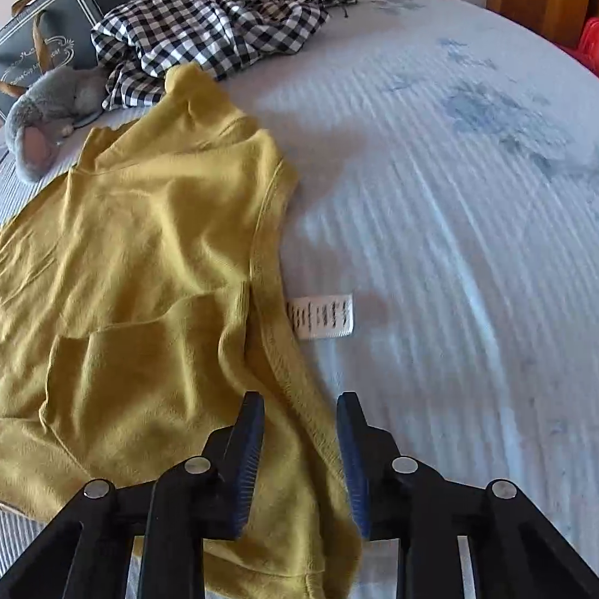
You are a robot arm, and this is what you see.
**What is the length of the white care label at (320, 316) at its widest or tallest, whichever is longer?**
33 mm

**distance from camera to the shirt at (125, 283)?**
203 mm

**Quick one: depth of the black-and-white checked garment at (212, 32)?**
251 mm

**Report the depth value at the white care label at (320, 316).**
174 mm

